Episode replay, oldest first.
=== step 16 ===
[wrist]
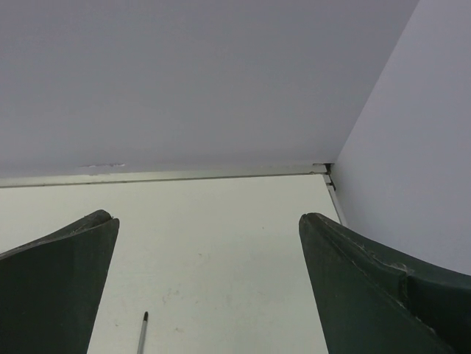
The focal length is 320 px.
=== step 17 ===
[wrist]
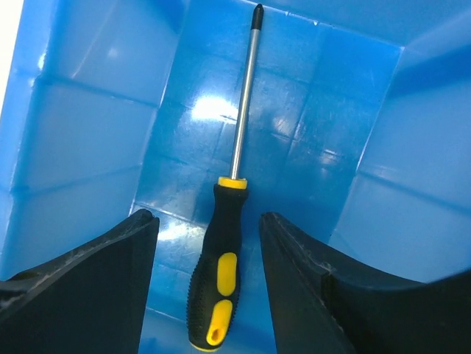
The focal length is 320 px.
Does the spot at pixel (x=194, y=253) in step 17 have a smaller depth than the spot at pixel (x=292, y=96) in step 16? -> yes
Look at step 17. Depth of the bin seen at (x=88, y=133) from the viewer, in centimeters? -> 12.2
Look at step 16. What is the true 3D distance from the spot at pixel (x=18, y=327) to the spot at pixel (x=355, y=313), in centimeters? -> 9.1
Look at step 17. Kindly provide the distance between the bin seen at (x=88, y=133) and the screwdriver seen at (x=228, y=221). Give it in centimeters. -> 8.8
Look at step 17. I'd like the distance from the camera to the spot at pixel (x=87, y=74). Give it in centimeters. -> 10.8
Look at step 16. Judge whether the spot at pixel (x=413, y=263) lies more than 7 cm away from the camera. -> yes
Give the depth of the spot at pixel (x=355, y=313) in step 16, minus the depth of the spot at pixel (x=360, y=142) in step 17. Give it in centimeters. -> -9.4
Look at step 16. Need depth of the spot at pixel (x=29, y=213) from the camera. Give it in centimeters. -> 57.5
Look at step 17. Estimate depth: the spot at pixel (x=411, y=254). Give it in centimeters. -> 12.0
